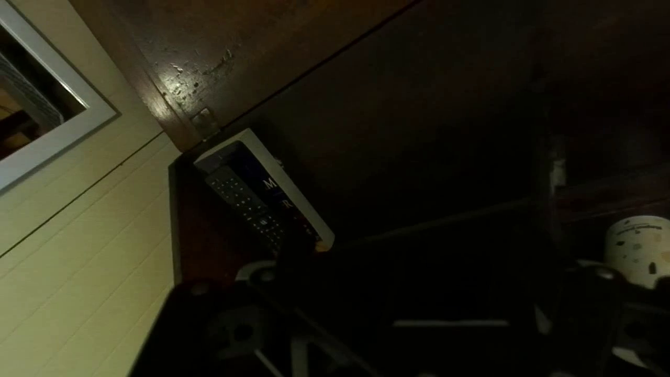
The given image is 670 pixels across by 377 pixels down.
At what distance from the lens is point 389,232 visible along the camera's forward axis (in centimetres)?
49.7

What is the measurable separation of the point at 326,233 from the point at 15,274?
65.5cm

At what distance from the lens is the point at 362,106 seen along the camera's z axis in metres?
0.406

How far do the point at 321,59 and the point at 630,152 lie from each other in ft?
0.972

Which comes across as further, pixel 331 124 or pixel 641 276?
pixel 331 124

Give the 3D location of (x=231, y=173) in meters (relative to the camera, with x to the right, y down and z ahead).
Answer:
(-0.130, -0.022, 0.465)

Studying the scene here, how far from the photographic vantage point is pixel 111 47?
19.75 inches

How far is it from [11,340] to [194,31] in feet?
2.291

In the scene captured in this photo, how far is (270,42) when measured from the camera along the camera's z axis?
401 millimetres

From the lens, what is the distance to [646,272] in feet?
1.009

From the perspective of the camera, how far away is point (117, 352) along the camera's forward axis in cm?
83.7

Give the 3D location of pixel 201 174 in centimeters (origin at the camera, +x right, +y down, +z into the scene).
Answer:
(-19.0, -2.4, 53.6)

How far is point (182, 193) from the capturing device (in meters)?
0.551

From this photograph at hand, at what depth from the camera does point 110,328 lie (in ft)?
2.756

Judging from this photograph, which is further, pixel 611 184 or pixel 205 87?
pixel 205 87

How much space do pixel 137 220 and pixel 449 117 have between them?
84.4 centimetres

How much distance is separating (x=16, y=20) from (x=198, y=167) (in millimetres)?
716

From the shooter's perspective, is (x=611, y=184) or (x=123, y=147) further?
(x=123, y=147)

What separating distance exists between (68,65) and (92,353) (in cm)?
66.7

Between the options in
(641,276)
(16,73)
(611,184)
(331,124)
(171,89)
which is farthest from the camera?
(16,73)

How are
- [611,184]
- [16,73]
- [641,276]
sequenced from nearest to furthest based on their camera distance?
1. [641,276]
2. [611,184]
3. [16,73]

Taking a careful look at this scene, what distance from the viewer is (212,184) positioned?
489 mm

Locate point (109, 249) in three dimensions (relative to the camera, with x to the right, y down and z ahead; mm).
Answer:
(-526, 133, 883)
